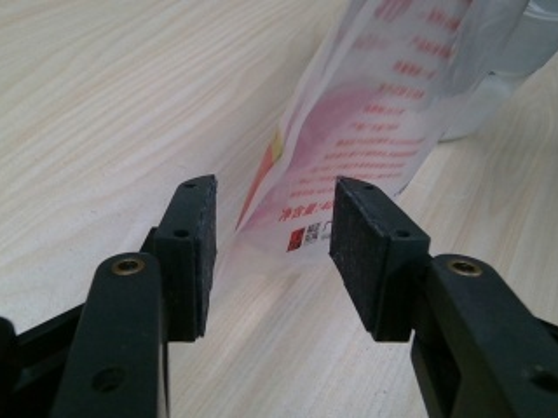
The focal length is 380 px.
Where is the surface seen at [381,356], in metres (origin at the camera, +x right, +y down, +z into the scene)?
(0.051, 0.074, 0.194)

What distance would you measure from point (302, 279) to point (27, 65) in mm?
226

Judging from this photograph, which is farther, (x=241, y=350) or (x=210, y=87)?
(x=210, y=87)

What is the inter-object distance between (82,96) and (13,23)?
9.0cm

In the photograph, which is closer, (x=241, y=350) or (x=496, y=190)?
(x=241, y=350)

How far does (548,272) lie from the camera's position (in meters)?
0.25

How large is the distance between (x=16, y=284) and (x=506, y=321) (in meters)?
0.19

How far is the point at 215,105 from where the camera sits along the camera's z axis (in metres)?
0.26

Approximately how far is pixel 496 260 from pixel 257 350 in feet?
0.55

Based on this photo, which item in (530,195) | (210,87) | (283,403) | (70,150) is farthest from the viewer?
(530,195)

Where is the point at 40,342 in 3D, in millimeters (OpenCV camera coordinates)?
(-42, 24, 64)

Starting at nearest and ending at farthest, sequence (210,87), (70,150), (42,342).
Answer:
(42,342) → (70,150) → (210,87)

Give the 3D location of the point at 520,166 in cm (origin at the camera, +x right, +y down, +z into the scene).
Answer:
(18.7, -3.3, 30.8)

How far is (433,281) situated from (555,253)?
244 mm

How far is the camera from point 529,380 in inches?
2.12

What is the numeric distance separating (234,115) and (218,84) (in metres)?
0.03

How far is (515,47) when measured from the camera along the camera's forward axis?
0.24 meters

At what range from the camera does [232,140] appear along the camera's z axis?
0.815ft

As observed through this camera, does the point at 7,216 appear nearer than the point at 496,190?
Yes

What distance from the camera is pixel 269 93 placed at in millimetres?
283

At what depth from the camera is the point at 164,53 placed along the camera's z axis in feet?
0.91

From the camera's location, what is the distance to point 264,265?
0.672 feet

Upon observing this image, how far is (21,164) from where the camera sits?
0.20 meters
